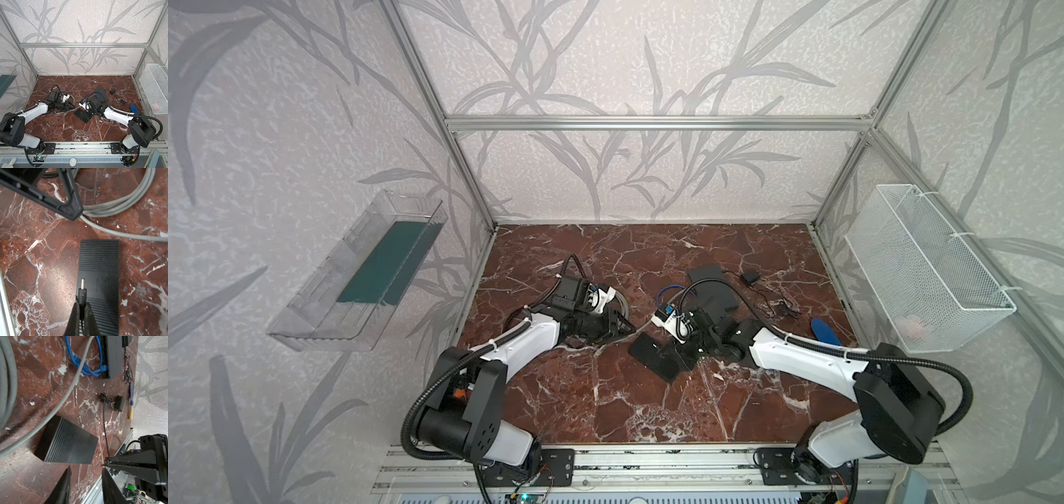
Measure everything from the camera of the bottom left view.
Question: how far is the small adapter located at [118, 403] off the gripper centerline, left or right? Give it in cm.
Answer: right: 13.0

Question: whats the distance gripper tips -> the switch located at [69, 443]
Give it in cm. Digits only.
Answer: 8.1

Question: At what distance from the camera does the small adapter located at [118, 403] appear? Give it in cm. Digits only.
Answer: 37.2

